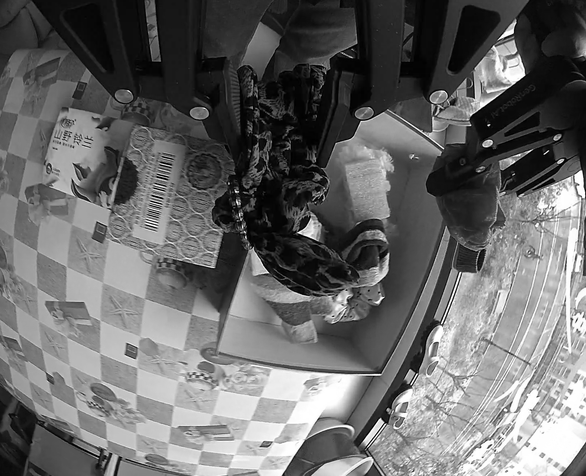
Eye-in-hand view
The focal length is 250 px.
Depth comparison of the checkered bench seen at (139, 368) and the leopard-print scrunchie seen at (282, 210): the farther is the checkered bench.
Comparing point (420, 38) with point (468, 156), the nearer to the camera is point (420, 38).
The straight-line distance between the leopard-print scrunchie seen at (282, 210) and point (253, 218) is one centimetre.
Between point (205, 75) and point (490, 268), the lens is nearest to point (205, 75).
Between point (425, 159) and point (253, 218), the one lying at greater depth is point (425, 159).
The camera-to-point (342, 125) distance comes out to nine centimetres.
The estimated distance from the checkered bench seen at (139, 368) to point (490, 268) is two hundred ninety-nine centimetres.
